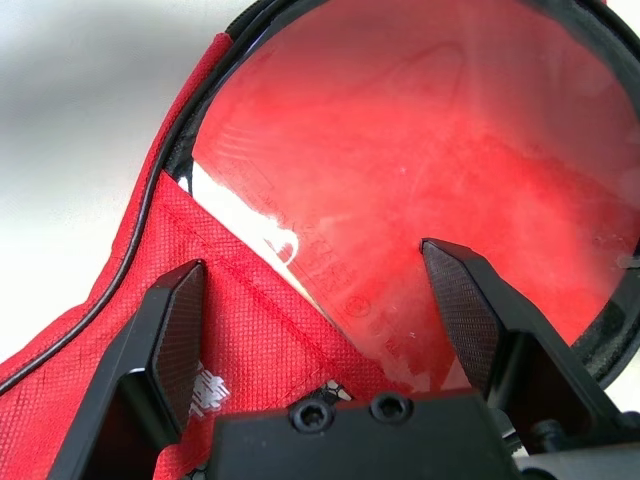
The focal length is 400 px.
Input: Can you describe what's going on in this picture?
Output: A black two-fingered gripper is positioned over a red fabric item with a rounded, clear plastic window and black trim. The item rests on a pale, smooth surface, and glossy reflections show on the plastic.
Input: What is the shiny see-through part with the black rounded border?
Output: It looks like a clear plastic window set into a red fabric pouch or case.
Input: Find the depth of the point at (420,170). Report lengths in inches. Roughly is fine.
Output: 6 inches.
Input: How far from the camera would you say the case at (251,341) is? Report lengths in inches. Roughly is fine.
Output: 5 inches.
